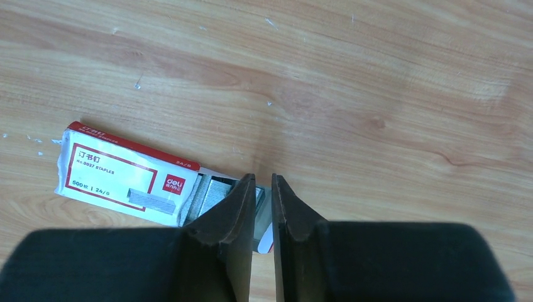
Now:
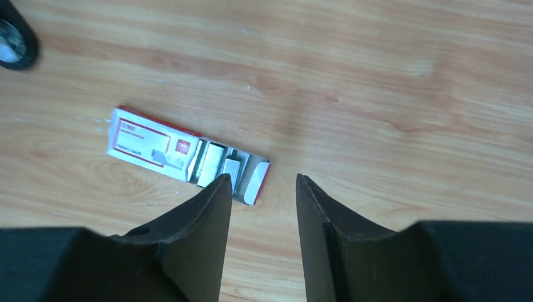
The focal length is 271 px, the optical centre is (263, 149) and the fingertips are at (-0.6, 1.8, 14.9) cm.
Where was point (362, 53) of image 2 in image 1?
[425, 66]
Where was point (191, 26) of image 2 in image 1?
[188, 6]
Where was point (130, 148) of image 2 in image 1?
[93, 186]
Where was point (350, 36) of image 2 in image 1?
[413, 42]
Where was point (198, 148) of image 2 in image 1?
[196, 185]
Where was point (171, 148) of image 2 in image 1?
[157, 187]
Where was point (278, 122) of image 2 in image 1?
[305, 151]
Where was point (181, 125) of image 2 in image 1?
[170, 151]
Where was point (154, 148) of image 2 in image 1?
[131, 187]
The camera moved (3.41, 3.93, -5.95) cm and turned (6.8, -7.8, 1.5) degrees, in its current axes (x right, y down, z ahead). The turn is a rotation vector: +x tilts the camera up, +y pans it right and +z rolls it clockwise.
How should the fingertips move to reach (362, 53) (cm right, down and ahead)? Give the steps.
In image 1: (425, 66)
Lens distortion: small
Corrected for the turn = (425, 66) rotated by (-6.8, 7.8, -1.5) degrees = (471, 89)
Disparity in x = 471 - 362 = 109 px
Pixels from centre = 471 - 263 = 208 px
Depth = (focal length * move right - pixels from centre * move ahead) / disparity = (271 * 3.41 - 208 * (-5.95)) / 109 = (924.11 - (-1237.6)) / 109 = 2161.71 / 109 = 19.8 cm
Right of the camera = (x - centre x) * depth / focal length = (362 - 263) * 19.8 / 271 = 7.2 cm
Down from the camera = (y - centre y) * depth / focal length = (53 - 149) * 19.8 / 271 = -7.0 cm
From the fingertips = (right, down, depth) - fingertips = (7.2, -7.0, 19.8) - (-0.6, 1.8, 14.9) = (7.8, -8.8, 4.9) cm
Would closing now pinch that exact spot? no
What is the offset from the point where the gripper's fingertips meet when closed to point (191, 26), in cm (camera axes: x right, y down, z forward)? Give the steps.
In image 1: (188, 6)
Lens distortion: small
Corrected for the turn = (188, 6) rotated by (-6.8, 7.8, -1.5) degrees = (226, 49)
Disparity in x = 226 - 191 = 35 px
Pixels from centre = 226 - 263 = -37 px
Depth = (focal length * move right - pixels from centre * move ahead) / disparity = (271 * 3.41 - (-37) * (-5.95)) / 35 = (924.11 - 220.15) / 35 = 703.96 / 35 = 20.1 cm
Right of the camera = (x - centre x) * depth / focal length = (191 - 263) * 20.1 / 271 = -5.3 cm
Down from the camera = (y - centre y) * depth / focal length = (26 - 149) * 20.1 / 271 = -9.1 cm
From the fingertips = (right, down, depth) - fingertips = (-5.3, -9.1, 20.1) - (-0.6, 1.8, 14.9) = (-4.7, -10.9, 5.2) cm
Would closing now pinch that exact spot? no
